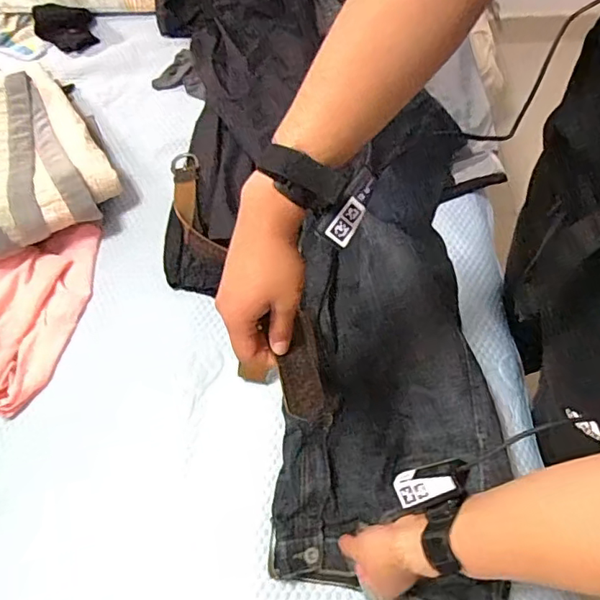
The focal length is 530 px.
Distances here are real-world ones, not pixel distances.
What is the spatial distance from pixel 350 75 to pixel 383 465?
489mm

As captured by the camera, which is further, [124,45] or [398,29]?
[124,45]

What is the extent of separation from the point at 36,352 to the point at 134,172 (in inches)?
14.45

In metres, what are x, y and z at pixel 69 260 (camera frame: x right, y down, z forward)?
(-0.379, -0.067, 0.876)

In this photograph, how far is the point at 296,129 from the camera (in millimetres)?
400

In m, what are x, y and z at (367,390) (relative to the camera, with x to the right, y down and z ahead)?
(0.096, 0.126, 0.743)

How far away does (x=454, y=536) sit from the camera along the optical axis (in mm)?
462

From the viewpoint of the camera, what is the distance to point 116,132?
1.035 meters

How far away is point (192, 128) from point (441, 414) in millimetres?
706

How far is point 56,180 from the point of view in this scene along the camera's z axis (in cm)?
84.4

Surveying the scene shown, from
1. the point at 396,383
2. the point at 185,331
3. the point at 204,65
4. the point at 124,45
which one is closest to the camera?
the point at 396,383

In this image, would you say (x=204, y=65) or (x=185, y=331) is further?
(x=204, y=65)

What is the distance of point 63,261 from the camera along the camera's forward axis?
87.6cm

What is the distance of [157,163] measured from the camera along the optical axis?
98.5 centimetres

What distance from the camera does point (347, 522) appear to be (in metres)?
0.659

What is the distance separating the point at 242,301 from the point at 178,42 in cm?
94.7

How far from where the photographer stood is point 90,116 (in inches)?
41.25

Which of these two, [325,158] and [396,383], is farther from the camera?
[396,383]

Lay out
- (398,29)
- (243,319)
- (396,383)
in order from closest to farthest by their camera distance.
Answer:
(398,29), (243,319), (396,383)

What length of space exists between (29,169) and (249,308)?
0.610m

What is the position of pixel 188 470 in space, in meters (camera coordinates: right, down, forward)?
(-0.151, 0.231, 0.730)

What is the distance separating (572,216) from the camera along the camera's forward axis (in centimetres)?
47.4

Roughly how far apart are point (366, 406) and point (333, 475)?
0.341 feet
